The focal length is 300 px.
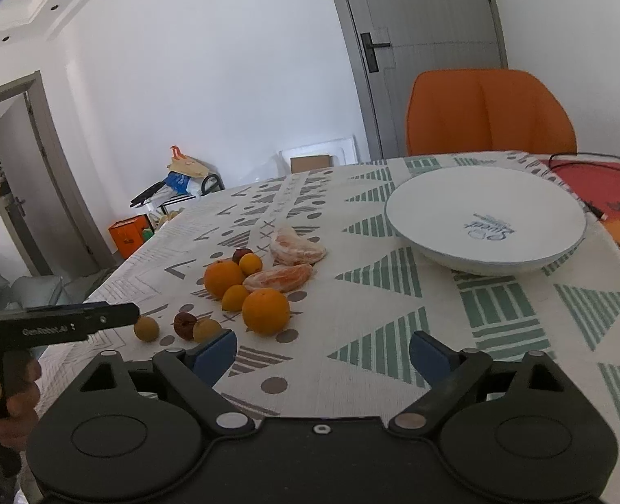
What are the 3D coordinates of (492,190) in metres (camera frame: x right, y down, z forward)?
(0.214, -0.075, 0.308)

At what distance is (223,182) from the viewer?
78.04 inches

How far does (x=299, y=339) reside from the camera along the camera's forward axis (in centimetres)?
22.7

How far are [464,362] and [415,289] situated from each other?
16.6cm

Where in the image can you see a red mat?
[598, 183]

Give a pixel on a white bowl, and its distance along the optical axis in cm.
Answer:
(484, 220), 28.7 cm

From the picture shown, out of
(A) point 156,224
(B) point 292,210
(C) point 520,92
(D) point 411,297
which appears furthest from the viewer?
(A) point 156,224

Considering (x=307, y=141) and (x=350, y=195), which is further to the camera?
(x=307, y=141)

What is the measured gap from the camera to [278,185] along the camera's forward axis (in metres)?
0.557

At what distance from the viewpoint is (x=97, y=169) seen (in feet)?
6.986

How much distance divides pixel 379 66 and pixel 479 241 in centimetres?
151.3

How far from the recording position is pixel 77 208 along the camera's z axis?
2099 mm

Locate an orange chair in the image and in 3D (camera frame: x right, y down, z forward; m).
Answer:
[490,114], at (0.471, -0.369, 0.638)

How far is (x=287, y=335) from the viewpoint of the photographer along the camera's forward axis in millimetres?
234

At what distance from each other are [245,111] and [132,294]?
5.320ft

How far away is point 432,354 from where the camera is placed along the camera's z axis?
10.3cm

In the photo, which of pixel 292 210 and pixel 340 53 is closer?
pixel 292 210

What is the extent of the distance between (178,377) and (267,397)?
5.21 inches

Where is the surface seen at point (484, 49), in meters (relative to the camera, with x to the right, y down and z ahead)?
(0.928, -1.113, 1.170)

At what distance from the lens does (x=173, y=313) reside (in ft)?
0.988
